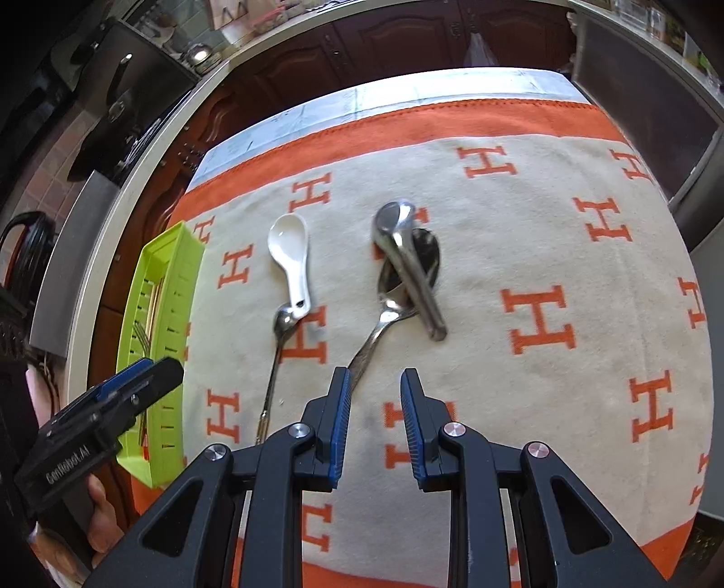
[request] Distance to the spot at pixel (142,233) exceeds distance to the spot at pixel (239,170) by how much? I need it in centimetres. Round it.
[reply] 6
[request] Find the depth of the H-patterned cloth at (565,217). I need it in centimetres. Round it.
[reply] 17
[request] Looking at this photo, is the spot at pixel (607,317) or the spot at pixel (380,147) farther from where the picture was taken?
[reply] spot at pixel (380,147)
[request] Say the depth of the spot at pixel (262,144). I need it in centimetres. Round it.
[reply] 34
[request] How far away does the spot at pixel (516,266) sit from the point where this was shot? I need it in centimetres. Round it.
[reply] 18
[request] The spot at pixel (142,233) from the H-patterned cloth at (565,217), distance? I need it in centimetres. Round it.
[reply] 66
